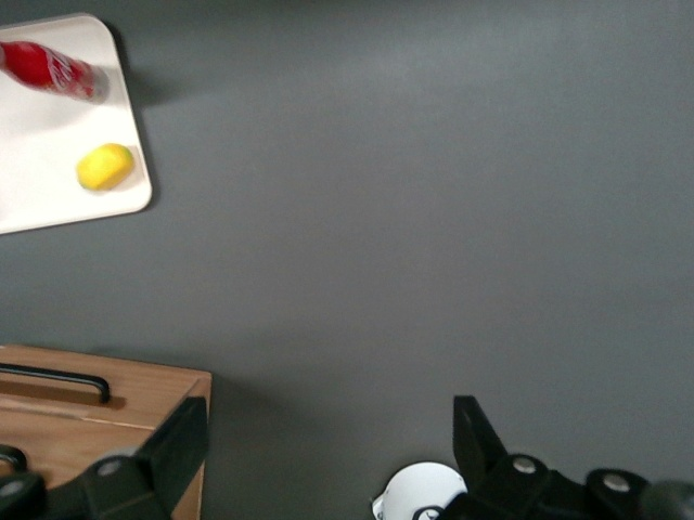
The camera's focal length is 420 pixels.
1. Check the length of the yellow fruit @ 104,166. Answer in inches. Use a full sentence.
The maximum extent of the yellow fruit @ 104,166 is roughly 3.1 inches.
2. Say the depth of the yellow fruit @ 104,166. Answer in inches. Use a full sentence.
From the viewpoint of this photo, the yellow fruit @ 104,166 is 22.0 inches away.
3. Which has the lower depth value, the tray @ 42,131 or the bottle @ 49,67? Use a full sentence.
From the camera's viewpoint, the closer of the tray @ 42,131 and the bottle @ 49,67 is the bottle.
